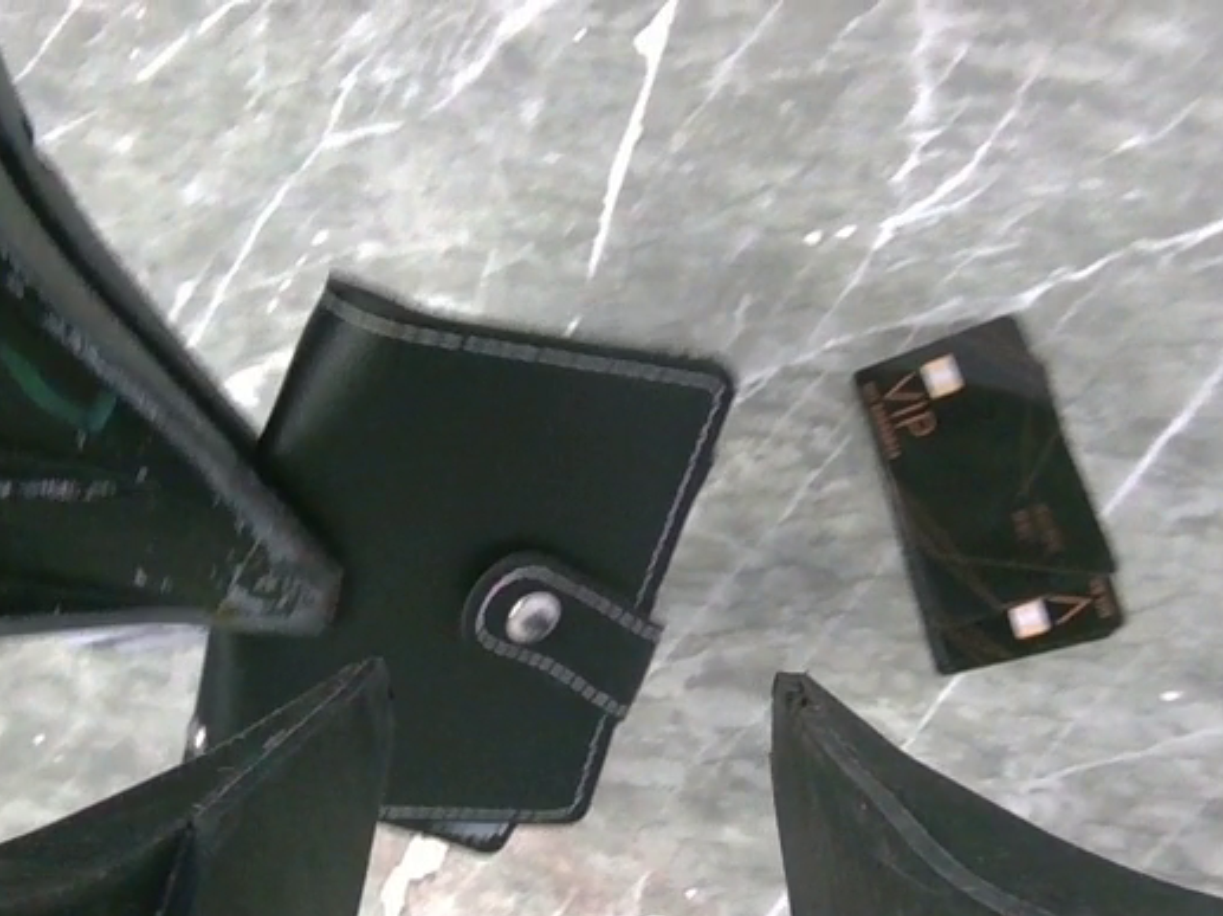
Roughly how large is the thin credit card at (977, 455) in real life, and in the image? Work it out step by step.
Physical size: about 9.9 cm
Opposite edges: (942, 341), (1038, 651)
Size in the image = sqrt((1038 - 942)^2 + (651 - 341)^2) = 325 px
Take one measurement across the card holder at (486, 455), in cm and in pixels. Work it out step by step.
Physical size: about 6.8 cm
Opposite edges: (301, 514), (655, 624)
Size in the image = sqrt((655 - 301)^2 + (624 - 514)^2) = 371 px
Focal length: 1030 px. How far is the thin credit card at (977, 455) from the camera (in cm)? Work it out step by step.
Depth = focal length * physical size / size in the image = 1030 * 9.9 / 325 = 31.4 cm
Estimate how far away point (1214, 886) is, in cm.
29.8
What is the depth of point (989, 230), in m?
0.33
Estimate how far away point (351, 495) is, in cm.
16.8
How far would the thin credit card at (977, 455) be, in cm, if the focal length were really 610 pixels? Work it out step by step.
Depth = focal length * physical size / size in the image = 610 * 9.9 / 325 = 18.6 cm
